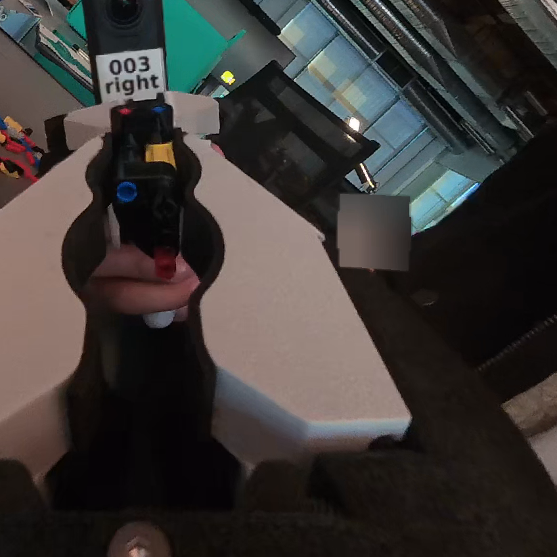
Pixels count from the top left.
**For this image, determine the depth of the spot at column 160, row 177. In cm, please.**
11.1 cm

**For this image, determine the depth of the spot at column 117, row 46. In cm, please.**
26.9 cm

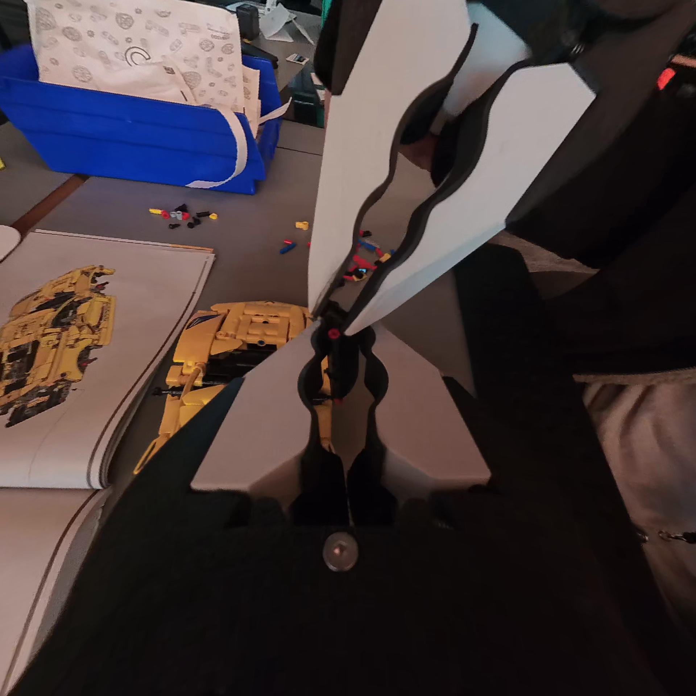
**For this image, determine the depth of the spot at column 302, row 460. In cm, please.**
6.9 cm

**For this image, determine the depth of the spot at column 277, row 415. In cm, please.**
8.0 cm

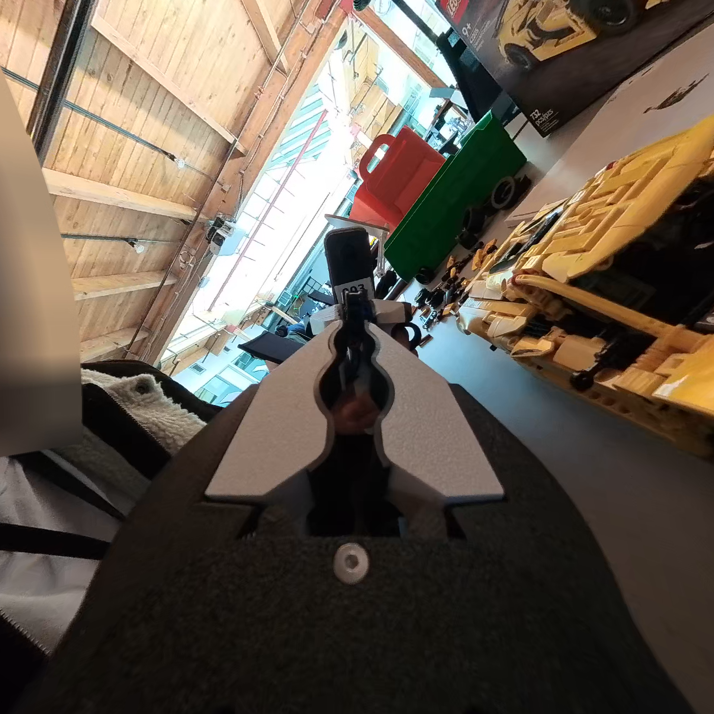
**For this image, determine the depth of the spot at column 600, row 444. In cm, please.**
13.8 cm

**For this image, determine the depth of the spot at column 498, row 243. In cm, please.**
39.8 cm

